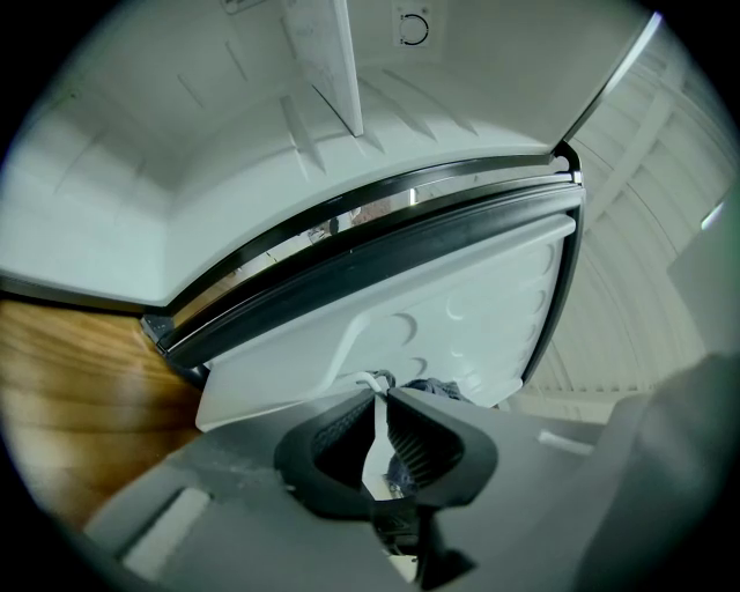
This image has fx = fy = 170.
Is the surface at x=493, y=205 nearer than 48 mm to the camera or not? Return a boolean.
False

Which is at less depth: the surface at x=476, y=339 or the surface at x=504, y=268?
The surface at x=504, y=268

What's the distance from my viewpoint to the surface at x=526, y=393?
2271 mm

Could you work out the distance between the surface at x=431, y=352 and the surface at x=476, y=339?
58 mm

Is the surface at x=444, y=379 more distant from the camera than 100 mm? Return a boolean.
True

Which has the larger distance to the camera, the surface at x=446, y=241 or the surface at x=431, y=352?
The surface at x=431, y=352

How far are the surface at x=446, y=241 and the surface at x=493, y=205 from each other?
43 mm

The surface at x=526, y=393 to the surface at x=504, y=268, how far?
3676 mm

